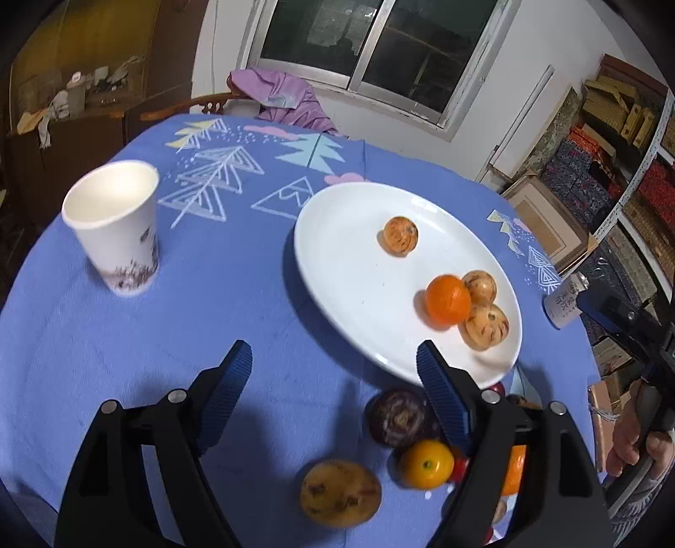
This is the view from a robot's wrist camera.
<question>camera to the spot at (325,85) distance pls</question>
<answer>1044mm.</answer>
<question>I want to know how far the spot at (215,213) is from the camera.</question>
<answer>240mm.</answer>
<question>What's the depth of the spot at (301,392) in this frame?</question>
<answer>160mm.</answer>
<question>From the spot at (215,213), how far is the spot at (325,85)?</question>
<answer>1209mm.</answer>
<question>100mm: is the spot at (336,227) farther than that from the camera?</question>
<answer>Yep.</answer>
